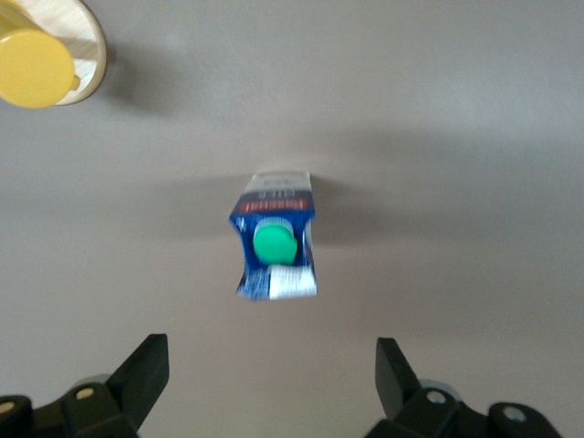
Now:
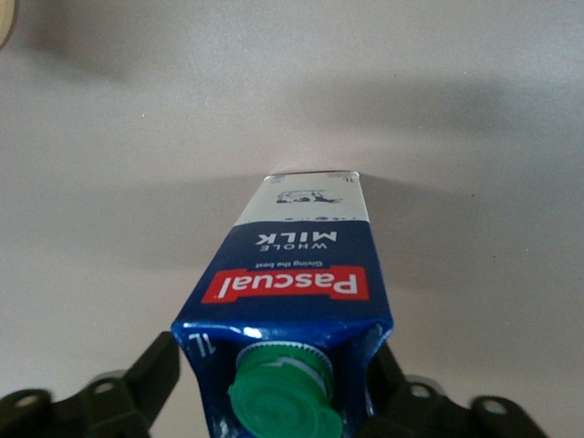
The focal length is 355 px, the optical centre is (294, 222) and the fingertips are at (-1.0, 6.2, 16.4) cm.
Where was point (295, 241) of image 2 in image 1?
[275, 196]
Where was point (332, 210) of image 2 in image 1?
[293, 185]
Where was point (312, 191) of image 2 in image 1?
[282, 181]
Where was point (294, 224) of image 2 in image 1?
[274, 190]
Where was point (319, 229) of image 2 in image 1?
[287, 192]
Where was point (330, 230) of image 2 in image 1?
[292, 192]
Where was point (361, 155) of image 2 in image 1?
[311, 164]
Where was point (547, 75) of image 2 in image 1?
[428, 125]
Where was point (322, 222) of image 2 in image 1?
[288, 189]
